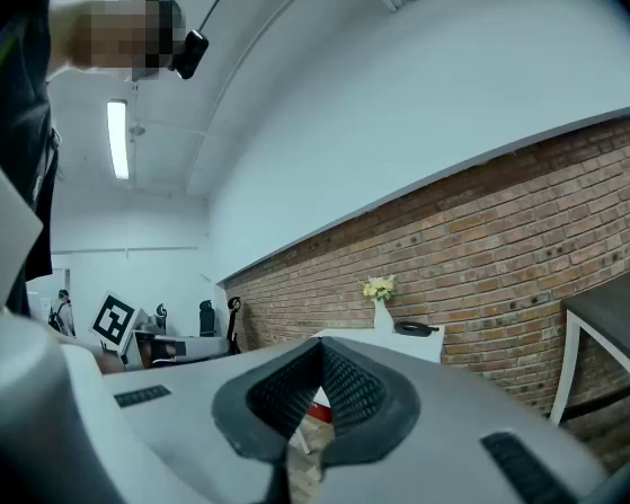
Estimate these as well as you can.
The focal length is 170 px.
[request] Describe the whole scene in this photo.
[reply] A wide-angle view from a gripper with dark, textured fingers looks across a bright indoor room. A white vase of yellow flowers stands by a brick wall, with a dark object beside it. A person stands close by at the left edge with their face blurred out, and another person is visible in the background.
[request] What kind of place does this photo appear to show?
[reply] It shows an indoor room with a white ceiling and walls, part of which is brick.
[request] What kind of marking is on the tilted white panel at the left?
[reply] A black-and-white square fiducial marker
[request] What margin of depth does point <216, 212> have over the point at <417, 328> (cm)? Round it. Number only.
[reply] 176
